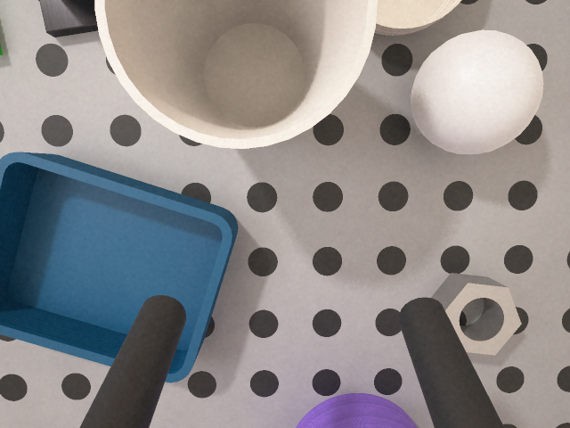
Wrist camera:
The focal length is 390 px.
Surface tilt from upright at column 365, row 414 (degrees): 2°
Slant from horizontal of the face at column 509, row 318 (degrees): 0°
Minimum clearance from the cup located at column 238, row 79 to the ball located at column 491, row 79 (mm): 44 mm
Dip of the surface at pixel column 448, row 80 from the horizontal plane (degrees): 49°
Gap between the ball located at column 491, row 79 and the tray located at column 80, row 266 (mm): 106 mm
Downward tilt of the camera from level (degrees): 83°
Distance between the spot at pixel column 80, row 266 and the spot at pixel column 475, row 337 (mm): 225 mm
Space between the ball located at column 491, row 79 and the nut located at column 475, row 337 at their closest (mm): 68 mm
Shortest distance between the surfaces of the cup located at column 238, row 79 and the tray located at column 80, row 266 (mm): 39 mm
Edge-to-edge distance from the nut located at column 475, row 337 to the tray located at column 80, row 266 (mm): 118 mm
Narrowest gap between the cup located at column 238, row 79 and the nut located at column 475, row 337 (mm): 124 mm
